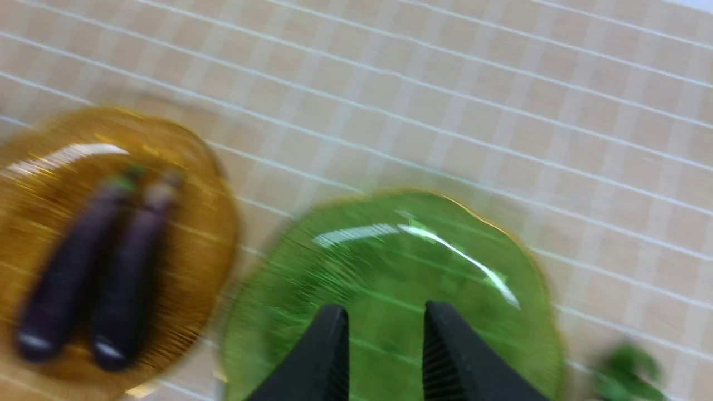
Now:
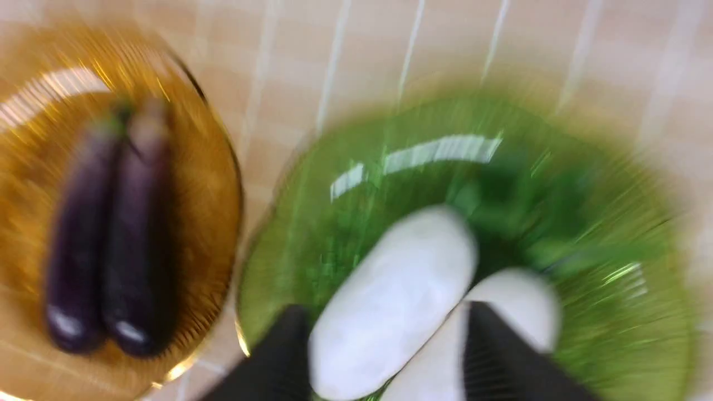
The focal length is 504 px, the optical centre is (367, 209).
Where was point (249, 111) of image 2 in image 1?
[245, 192]
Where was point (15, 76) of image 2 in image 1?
[51, 134]
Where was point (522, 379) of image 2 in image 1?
on the gripper
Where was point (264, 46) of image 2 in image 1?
[264, 149]
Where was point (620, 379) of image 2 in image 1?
out of view
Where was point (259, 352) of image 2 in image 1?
on the gripper
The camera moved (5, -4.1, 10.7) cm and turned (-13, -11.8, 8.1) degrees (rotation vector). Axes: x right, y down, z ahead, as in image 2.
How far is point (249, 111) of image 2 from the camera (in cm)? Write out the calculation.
In image 1: (245, 192)
Lens distortion: small
With the camera's turn undone = (245, 192) rotated by (13, 11.8, -8.1) degrees = (340, 87)
Parallax in x = 340 - 249 = 91 px
Pixels from centre = 340 - 367 = -27 px
Depth = (focal length * move right - pixels from centre * move ahead) / parallax = (504 * 5 - (-27) * 10.7) / 91 = (2520 - (-288.9)) / 91 = 2808.9 / 91 = 30.9 cm
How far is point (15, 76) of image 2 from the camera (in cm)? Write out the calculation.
In image 1: (51, 134)
Lens distortion: small
With the camera's turn undone = (51, 134) rotated by (13, 11.8, -8.1) degrees = (155, 62)
Parallax in x = 155 - 15 = 140 px
Pixels from centre = 155 - 367 = -212 px
Depth = (focal length * move right - pixels from centre * move ahead) / parallax = (504 * 5 - (-212) * 10.7) / 140 = (2520 - (-2268.4)) / 140 = 4788.4 / 140 = 34.2 cm
